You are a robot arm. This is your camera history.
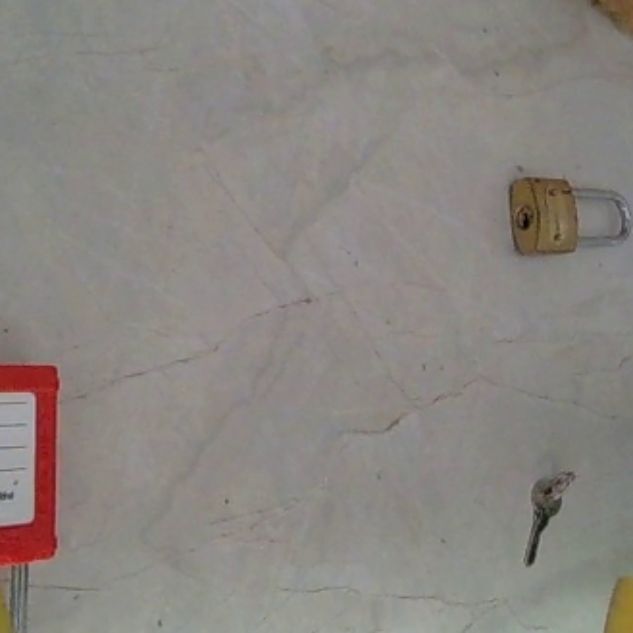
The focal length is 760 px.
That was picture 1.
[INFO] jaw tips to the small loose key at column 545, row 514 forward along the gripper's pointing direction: 17.1 centimeters
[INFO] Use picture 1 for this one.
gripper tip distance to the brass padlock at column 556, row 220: 24.0 centimeters
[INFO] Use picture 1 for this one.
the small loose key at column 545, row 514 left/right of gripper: Right
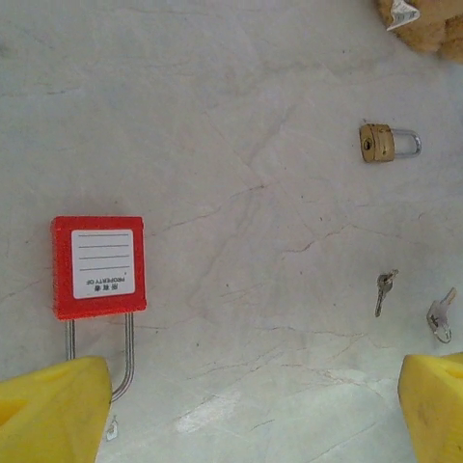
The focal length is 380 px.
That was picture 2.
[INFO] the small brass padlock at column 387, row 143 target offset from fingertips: Right 10.8 centimeters, then up 0.5 centimeters, then forward 23.2 centimeters
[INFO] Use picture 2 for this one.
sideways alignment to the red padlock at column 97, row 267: Left 6.9 centimeters
